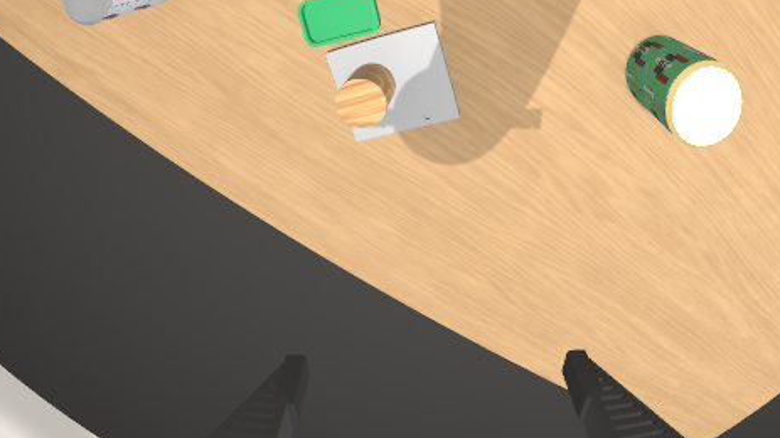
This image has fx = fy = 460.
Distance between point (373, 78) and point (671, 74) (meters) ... 0.243 m
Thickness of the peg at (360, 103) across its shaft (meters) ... 0.044 m
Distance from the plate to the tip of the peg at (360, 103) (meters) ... 0.056 m
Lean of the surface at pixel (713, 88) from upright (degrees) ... 90 degrees
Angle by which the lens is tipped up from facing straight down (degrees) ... 34 degrees
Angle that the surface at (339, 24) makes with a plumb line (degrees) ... 90 degrees
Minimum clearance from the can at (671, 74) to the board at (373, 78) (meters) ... 0.169 m
